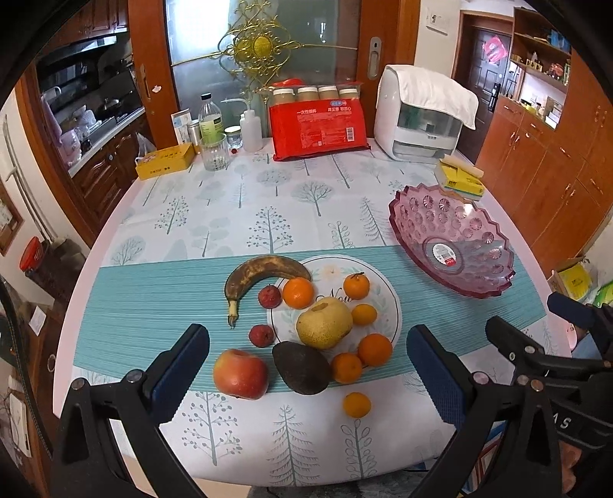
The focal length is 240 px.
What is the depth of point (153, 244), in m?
0.421
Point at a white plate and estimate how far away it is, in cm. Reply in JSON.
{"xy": [328, 270], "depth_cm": 38.8}
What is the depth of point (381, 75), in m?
0.565
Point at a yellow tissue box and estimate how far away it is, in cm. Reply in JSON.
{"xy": [171, 159], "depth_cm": 56.9}
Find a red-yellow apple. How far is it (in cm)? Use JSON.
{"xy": [239, 374], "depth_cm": 22.7}
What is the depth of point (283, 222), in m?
0.456
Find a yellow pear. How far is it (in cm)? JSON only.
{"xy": [326, 322], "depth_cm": 26.5}
